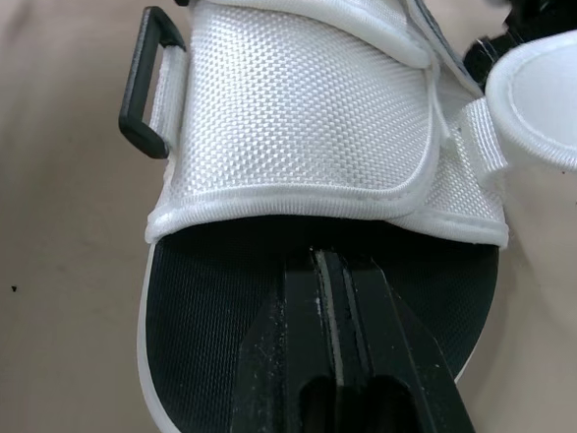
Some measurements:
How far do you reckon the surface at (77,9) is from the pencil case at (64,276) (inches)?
not found
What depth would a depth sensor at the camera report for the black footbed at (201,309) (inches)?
3.8 inches
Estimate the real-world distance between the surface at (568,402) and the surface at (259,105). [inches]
4.4 inches
